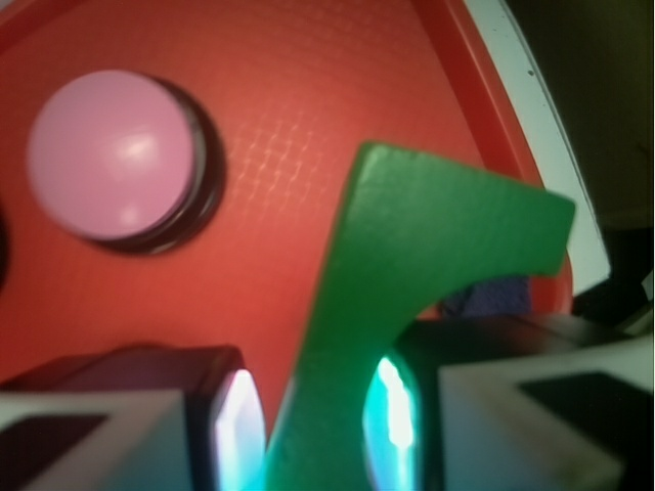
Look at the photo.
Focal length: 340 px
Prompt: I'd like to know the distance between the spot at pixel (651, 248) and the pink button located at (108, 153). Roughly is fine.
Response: Around 12 inches

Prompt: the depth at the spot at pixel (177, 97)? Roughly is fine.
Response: Around 6 inches

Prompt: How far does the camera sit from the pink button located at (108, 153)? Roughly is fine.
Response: Around 5 inches

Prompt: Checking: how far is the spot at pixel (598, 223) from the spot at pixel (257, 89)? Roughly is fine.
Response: Around 8 inches

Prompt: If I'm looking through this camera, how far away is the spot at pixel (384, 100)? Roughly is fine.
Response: Around 7 inches

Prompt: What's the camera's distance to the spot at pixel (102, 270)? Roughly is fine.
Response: Around 7 inches

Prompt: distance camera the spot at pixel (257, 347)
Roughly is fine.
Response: Around 7 inches

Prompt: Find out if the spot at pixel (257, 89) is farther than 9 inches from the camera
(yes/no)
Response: No

